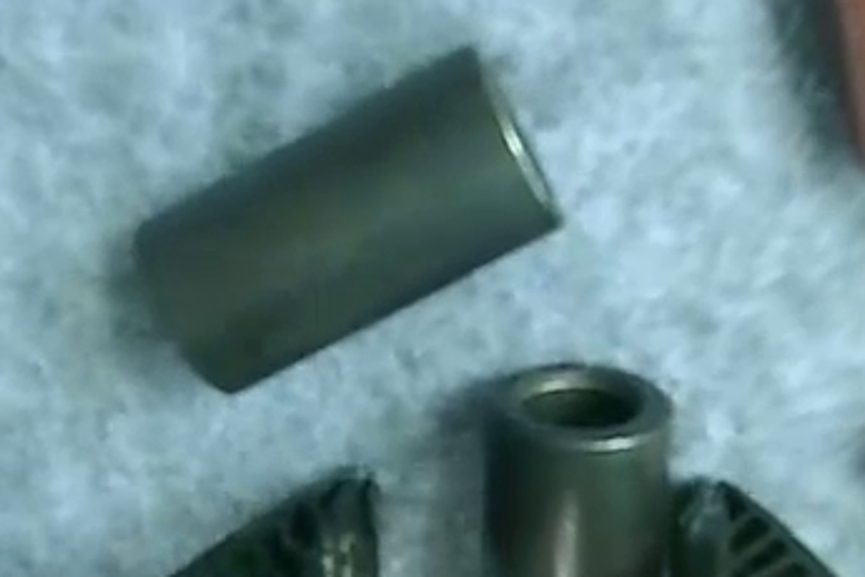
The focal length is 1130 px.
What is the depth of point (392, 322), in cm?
11.1
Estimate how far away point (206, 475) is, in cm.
11.7
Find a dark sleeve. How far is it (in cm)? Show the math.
Pixel: (577, 558)
Endpoints: (484, 553), (665, 557)
Apparent size = √((665 - 484)² + (557 - 553)²) = 181 px
True size ≈ 1.7 cm
Depth = focal length × true size / apparent size = 1130 × 1.7 / 181 = 10.6 cm
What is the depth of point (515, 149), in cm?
9.1
